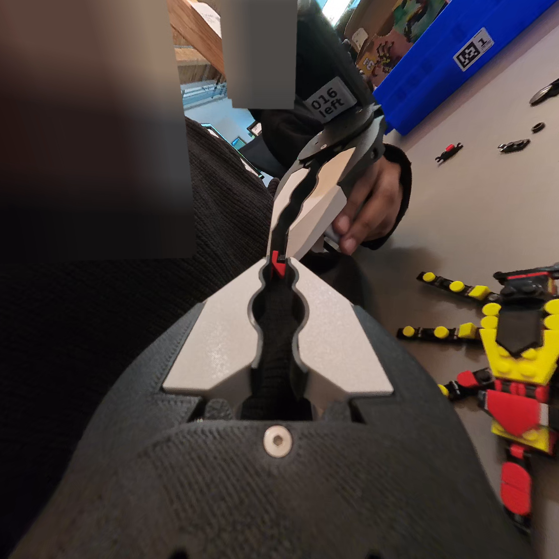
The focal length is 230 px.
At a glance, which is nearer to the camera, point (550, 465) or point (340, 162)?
point (550, 465)

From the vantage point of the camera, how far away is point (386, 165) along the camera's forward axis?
0.205 meters

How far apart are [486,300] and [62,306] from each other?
0.273 meters

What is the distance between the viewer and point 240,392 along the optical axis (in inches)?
2.77

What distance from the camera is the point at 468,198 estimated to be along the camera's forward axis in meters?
0.220

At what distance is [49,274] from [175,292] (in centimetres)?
7.9

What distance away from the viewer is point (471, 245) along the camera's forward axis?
0.185m

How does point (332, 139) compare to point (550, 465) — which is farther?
point (332, 139)

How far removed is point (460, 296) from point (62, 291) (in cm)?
27.4

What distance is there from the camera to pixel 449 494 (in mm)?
43

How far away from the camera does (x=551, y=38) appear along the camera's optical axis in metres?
0.264

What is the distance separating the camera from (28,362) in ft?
0.433

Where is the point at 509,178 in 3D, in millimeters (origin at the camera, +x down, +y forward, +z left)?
(-84, 195, -191)

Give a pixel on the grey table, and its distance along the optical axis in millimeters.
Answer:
(453,211), 224 millimeters

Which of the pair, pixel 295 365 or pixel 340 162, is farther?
pixel 340 162

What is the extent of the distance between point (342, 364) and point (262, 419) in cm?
12.0

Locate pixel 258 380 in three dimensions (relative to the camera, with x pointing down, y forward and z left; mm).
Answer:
(33, 76, 7)

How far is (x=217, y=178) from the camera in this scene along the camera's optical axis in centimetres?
25.5
